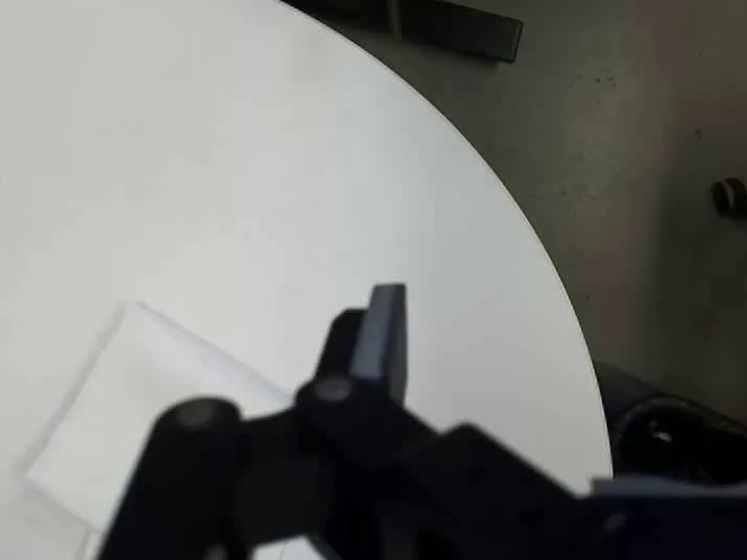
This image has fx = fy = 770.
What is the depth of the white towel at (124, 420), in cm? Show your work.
Real size ≈ 17.1 cm
Edge pixels: (39, 489), (216, 347)
Size in pixels = √((216 − 39)² + (489 − 347)²) = 227 px
Depth = focal length × real size / size in pixels = 770 × 17.1 / 227 = 58.0 cm
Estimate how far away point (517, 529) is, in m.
0.08
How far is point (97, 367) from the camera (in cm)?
57.4
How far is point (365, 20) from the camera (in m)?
1.28
